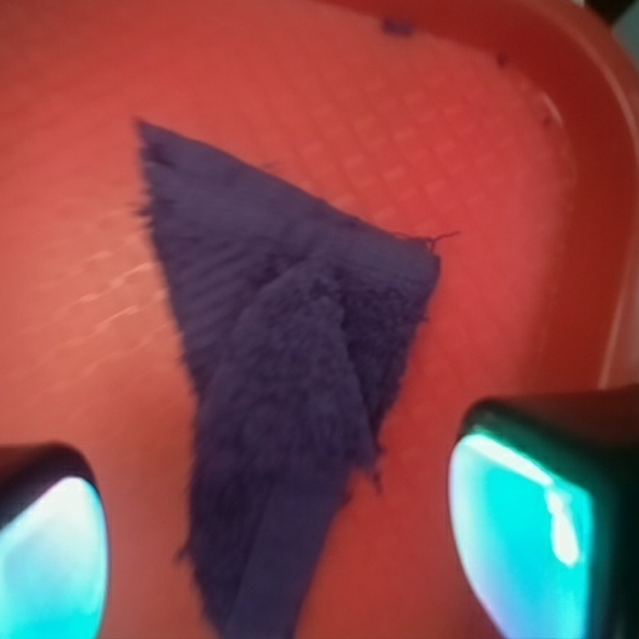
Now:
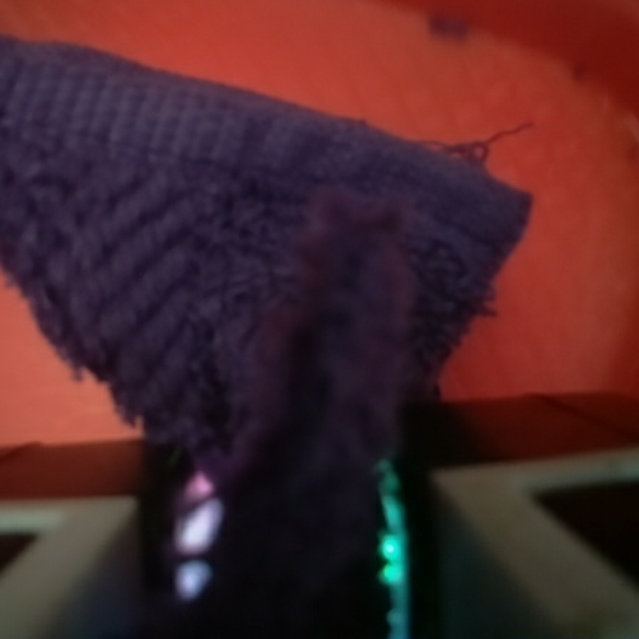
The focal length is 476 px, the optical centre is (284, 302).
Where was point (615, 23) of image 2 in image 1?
[529, 21]
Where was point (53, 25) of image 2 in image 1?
[63, 29]
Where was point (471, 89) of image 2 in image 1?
[417, 78]
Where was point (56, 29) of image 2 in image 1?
[66, 33]
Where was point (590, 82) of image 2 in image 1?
[512, 69]
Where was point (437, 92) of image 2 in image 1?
[389, 81]
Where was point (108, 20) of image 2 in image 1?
[112, 25]
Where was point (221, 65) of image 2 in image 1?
[212, 62]
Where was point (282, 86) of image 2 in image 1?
[264, 80]
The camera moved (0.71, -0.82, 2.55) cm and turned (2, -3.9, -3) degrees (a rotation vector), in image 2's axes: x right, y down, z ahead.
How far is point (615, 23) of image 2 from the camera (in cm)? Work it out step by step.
Match in image 1: (529, 21)
Lens distortion: too large to triangulate
Depth ≈ 9.4 cm
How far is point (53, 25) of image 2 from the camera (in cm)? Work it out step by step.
Match in image 1: (63, 29)
Lens distortion: too large to triangulate
Depth ≈ 11.4 cm
